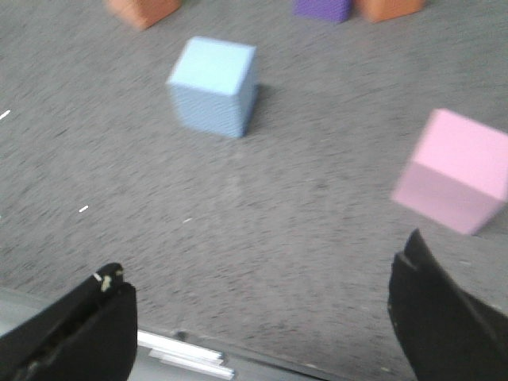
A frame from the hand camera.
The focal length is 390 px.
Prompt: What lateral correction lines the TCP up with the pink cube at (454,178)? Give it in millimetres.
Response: 137 right

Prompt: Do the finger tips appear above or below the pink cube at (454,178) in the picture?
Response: below

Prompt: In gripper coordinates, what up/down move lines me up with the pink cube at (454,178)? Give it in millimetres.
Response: 24 down

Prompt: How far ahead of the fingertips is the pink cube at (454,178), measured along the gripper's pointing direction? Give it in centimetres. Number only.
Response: 16.1

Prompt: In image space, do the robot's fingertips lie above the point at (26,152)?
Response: no

